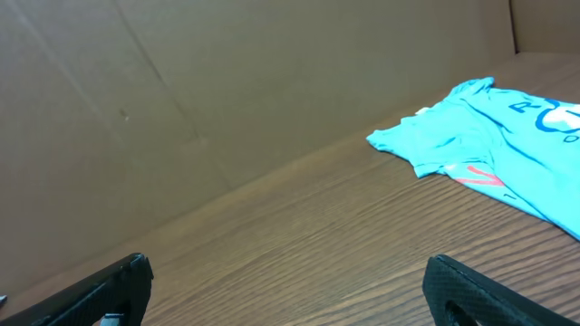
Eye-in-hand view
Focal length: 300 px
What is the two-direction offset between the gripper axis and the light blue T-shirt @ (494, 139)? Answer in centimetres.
You'd move 27.8 cm right and 6.5 cm down.
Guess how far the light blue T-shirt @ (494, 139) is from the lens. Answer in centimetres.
39.5 cm from the camera.
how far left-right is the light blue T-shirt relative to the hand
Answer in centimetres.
I'd say 27.8 cm right.
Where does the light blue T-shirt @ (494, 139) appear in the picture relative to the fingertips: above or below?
The light blue T-shirt @ (494, 139) appears above the fingertips in the picture.
